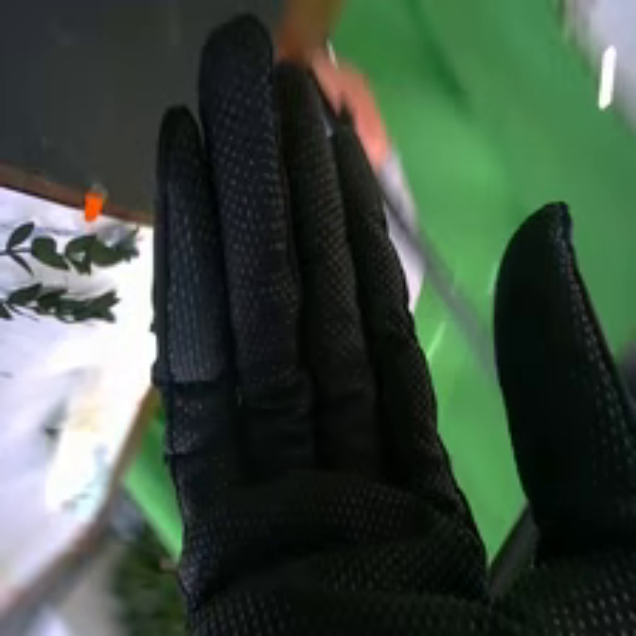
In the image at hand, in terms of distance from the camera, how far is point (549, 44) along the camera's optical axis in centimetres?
108.3

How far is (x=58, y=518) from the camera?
36.4cm

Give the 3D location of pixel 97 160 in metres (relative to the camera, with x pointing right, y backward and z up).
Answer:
(-0.140, -0.200, 0.055)

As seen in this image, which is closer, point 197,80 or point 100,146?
point 100,146

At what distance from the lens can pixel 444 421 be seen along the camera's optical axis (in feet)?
4.367

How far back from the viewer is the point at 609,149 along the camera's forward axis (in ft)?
3.650

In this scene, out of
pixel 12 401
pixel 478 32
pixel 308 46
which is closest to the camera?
pixel 12 401

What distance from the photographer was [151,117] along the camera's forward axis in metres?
0.224

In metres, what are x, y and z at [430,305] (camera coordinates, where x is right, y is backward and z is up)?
(0.455, -1.339, 0.025)

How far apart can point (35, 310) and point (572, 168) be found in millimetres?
1440

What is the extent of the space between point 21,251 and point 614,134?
154.5 cm

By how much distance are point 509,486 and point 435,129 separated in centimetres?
89.0

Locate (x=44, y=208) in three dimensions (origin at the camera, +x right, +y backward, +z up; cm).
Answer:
(-15.7, -18.0, 3.4)

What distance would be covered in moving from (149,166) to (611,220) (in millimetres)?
1458

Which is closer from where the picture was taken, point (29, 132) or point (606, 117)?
point (29, 132)

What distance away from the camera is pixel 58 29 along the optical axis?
0.492 feet

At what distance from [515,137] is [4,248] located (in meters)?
1.291

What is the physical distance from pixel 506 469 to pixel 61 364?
1.493 meters

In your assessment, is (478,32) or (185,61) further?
(478,32)

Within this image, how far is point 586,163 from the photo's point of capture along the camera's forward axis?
112.0 cm

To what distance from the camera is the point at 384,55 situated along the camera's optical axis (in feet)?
3.318

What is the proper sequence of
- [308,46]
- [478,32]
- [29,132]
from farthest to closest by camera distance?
[478,32] > [308,46] > [29,132]

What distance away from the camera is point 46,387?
0.802 ft
